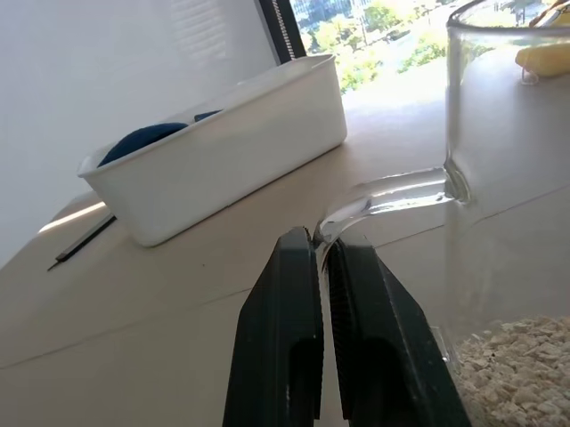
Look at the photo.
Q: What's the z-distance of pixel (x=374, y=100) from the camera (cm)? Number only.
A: 44.5
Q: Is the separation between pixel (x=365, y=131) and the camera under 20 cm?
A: nope
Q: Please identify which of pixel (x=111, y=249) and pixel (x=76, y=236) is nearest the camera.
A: pixel (x=111, y=249)
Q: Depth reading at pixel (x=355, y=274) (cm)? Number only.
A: 7.1
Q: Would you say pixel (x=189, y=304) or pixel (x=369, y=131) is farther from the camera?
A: pixel (x=369, y=131)
